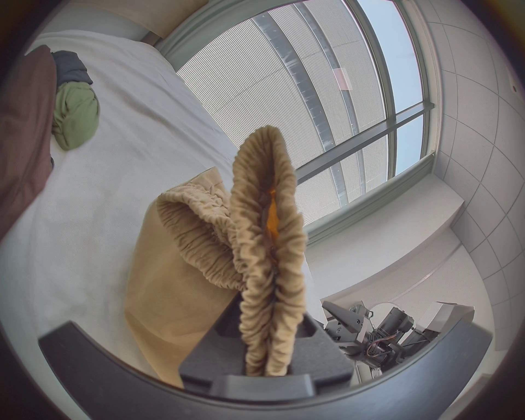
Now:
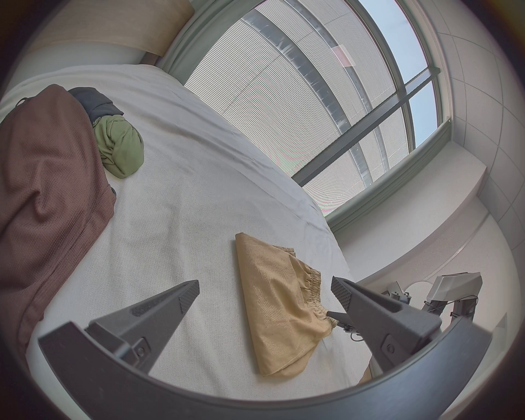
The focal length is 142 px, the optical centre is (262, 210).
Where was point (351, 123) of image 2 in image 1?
[336, 143]
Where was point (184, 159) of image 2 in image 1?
[141, 142]
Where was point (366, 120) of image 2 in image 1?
[351, 142]
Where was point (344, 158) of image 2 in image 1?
[323, 176]
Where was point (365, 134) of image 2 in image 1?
[348, 155]
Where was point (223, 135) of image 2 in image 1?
[200, 128]
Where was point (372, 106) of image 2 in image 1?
[360, 130]
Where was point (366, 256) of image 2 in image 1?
[333, 274]
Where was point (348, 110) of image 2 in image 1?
[336, 132]
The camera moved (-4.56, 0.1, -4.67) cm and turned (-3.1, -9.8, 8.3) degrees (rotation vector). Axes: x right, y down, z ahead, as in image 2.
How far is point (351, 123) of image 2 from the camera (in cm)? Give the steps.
Match in image 1: (336, 143)
Lens distortion: too large to triangulate
Depth ≈ 115.7 cm
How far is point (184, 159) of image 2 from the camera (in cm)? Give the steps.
Match in image 1: (141, 142)
Lens distortion: too large to triangulate
Depth ≈ 31.0 cm
